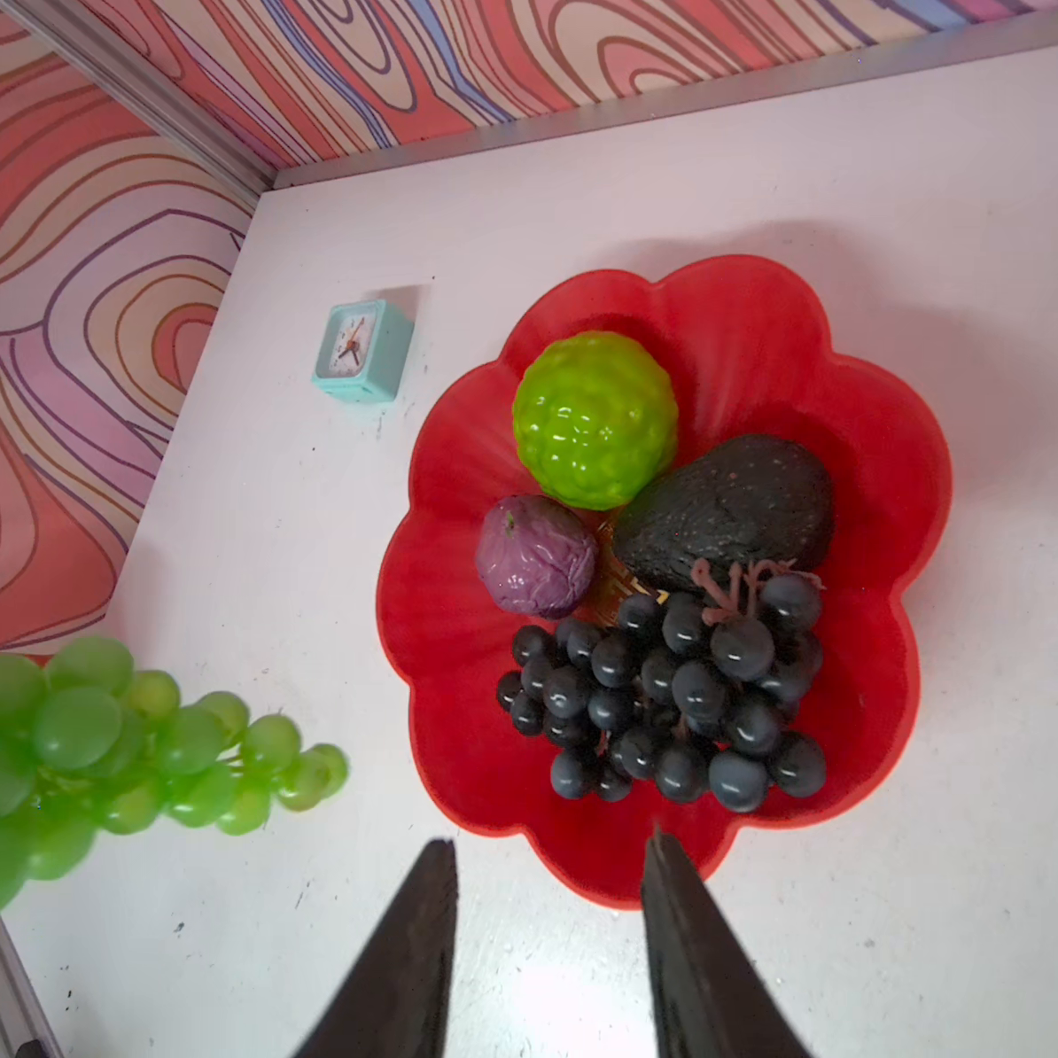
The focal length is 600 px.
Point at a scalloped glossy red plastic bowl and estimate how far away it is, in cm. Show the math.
Location: (882, 432)
Opposite edges: (607, 906), (709, 259)
Apparent size = √((709 − 607)² + (906 − 259)²) = 655 px
True size ≈ 24.9 cm
Distance from the camera = focal length × true size ÷ apparent size = 600 × 24.9 ÷ 655 = 22.8 cm
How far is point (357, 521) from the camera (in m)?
0.421
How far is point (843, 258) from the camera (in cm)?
29.0
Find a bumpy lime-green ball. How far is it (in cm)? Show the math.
Location: (595, 419)
Opposite edges: (540, 355), (648, 482)
Apparent size = √((648 − 540)² + (482 − 355)²) = 167 px
True size ≈ 7.3 cm
Distance from the camera = focal length × true size ÷ apparent size = 600 × 7.3 ÷ 167 = 26.2 cm
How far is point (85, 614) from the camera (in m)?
0.613
